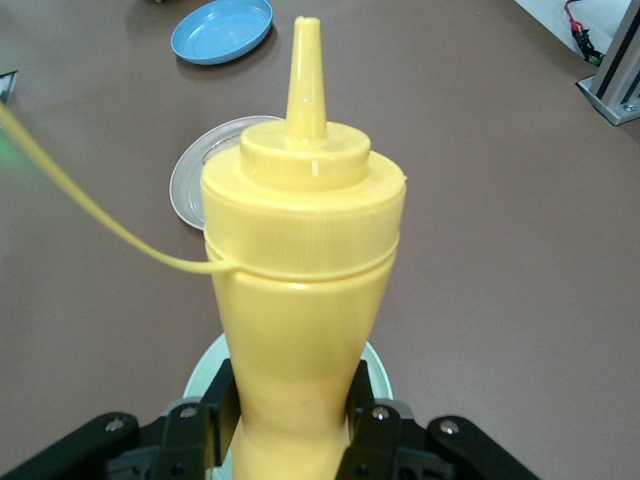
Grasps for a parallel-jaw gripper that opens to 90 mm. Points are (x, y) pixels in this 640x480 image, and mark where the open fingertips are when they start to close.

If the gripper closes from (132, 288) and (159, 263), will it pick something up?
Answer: No

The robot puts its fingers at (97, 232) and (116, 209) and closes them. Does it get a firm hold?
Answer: Yes

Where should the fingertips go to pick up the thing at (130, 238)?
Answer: [[99, 230], [117, 213]]

